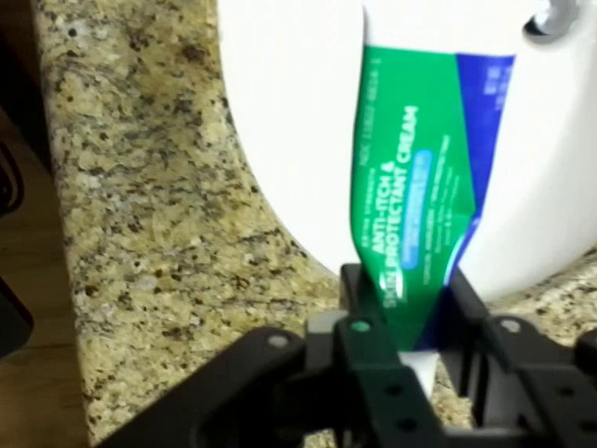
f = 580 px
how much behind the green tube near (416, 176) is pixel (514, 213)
around 0.257 meters
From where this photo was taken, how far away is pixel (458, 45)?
around 0.137 meters
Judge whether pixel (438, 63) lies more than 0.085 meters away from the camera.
yes
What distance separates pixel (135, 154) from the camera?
around 0.339 meters
